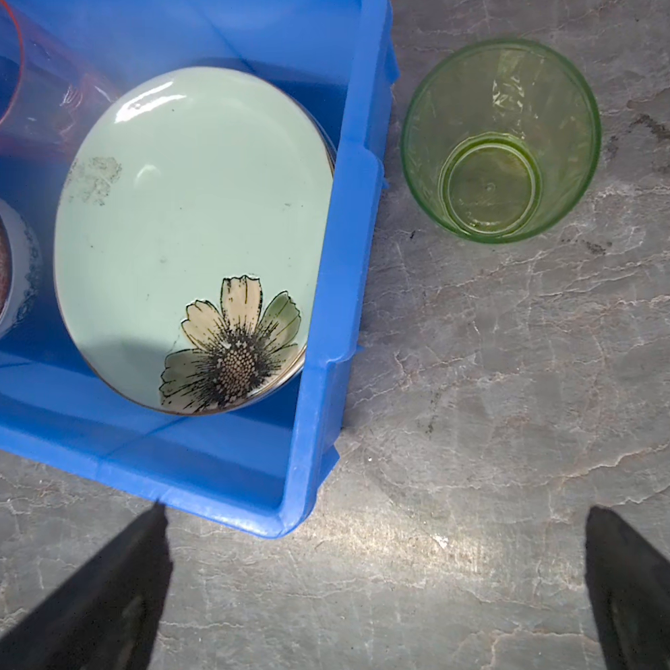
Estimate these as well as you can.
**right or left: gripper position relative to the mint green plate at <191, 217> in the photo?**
right

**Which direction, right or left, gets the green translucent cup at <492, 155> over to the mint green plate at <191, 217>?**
left

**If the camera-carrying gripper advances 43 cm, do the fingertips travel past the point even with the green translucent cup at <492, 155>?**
yes

